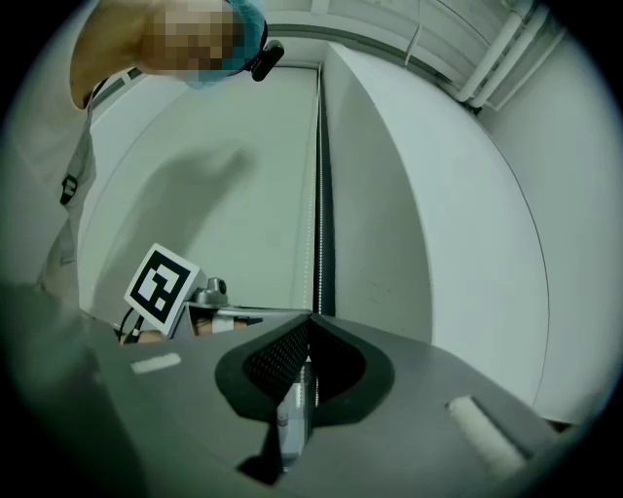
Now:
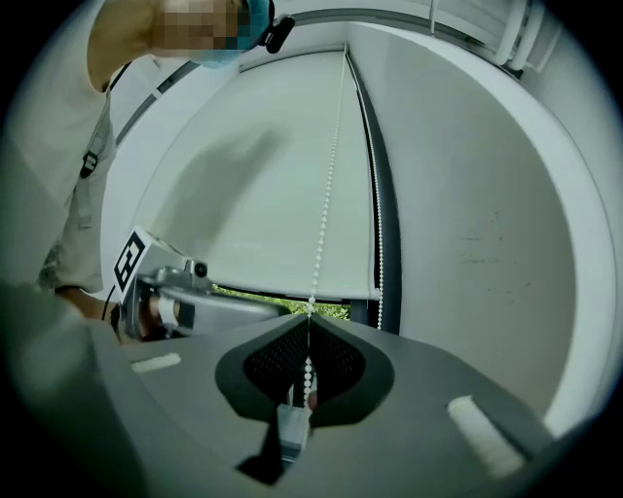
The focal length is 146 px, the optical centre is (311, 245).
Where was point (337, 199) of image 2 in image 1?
[280, 224]
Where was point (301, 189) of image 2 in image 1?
[247, 213]
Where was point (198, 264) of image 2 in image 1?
moved
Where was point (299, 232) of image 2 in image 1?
[245, 255]
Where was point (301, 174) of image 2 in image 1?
[248, 198]
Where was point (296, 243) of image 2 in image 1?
[243, 264]
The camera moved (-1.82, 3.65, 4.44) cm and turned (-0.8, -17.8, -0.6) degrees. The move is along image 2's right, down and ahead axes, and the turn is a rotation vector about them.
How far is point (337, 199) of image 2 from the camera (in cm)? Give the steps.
Same point in image 1: (280, 224)
Lens distortion: small
Corrected for the turn = (280, 224) rotated by (0.8, 17.8, 0.6) degrees = (326, 222)
Shift in y = 222 - 199 = 23 px
Pixels from centre = 222 - 245 = -23 px
Depth = (focal length * move down - pixels from centre * move ahead) / shift = (146 * 3.65 - (-23) * 4.44) / 23 = (532.9 - (-102.12)) / 23 = 635.02 / 23 = 27.6 cm
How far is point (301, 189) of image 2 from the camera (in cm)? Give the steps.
Same point in image 1: (247, 213)
Lens distortion: small
Corrected for the turn = (247, 213) rotated by (0.8, 17.8, 0.6) degrees = (296, 213)
Shift in y = 213 - 189 = 24 px
Pixels from centre = 213 - 245 = -32 px
Depth = (focal length * move down - pixels from centre * move ahead) / shift = (146 * 3.65 - (-32) * 4.44) / 24 = (532.9 - (-142.08)) / 24 = 674.98 / 24 = 28.1 cm
